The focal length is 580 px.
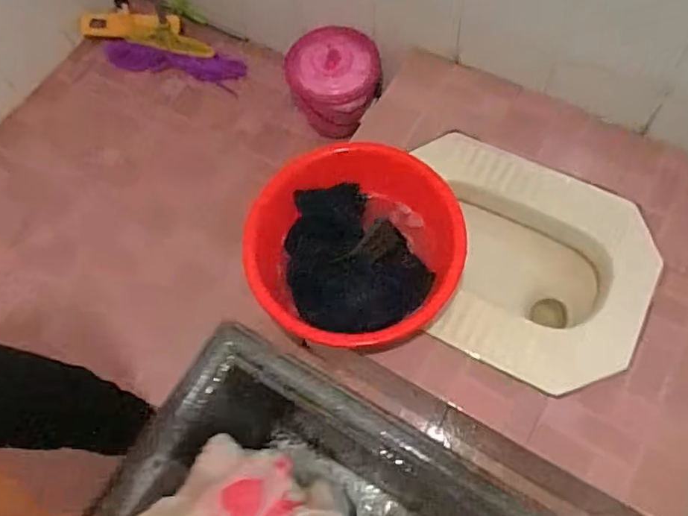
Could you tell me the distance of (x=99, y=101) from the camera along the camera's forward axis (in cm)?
161.9

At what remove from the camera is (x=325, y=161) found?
1.051 metres

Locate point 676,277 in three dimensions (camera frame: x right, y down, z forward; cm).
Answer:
(58.9, 3.5, 101.5)

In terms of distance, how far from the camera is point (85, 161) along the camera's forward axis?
5.132 ft

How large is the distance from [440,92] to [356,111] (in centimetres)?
19.1

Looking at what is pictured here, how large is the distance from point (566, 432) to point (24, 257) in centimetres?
135.4

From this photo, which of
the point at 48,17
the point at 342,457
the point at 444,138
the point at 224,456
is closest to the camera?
the point at 224,456

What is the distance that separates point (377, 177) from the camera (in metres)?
1.041

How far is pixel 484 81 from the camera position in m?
1.256

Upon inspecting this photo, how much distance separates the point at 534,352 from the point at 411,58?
71.4cm

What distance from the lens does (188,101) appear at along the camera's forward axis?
5.112 ft

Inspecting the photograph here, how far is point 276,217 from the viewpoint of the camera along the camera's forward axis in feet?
3.410

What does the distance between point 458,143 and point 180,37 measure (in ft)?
2.766

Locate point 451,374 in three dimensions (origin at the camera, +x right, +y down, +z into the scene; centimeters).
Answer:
(18.4, 20.0, 98.7)

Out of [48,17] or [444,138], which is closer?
[444,138]

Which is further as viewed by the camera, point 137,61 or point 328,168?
point 137,61

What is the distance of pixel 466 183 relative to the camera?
113.5cm

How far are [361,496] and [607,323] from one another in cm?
62.0

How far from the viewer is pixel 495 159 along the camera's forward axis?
109.7 centimetres

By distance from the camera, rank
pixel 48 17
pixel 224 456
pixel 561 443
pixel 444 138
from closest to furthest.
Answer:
1. pixel 224 456
2. pixel 561 443
3. pixel 444 138
4. pixel 48 17

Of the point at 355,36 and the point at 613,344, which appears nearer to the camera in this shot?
the point at 613,344

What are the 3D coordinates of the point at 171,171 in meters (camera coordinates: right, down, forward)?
(-0.464, -0.233, 1.561)

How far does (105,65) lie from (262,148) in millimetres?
515
